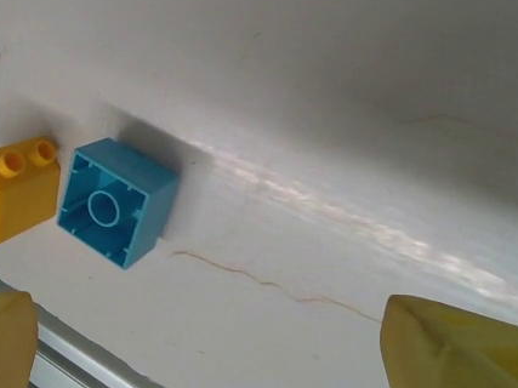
Operator: The blue lego at (120, 192) is where the yellow lego at (1, 194) has to end up. Which way does it move, left or right?
[A] right [B] left
Robot: A
Operator: Assess: is the blue lego at (120, 192) narrow enough for a finger spread of 5 centimetres?
[A] No [B] Yes
Robot: B
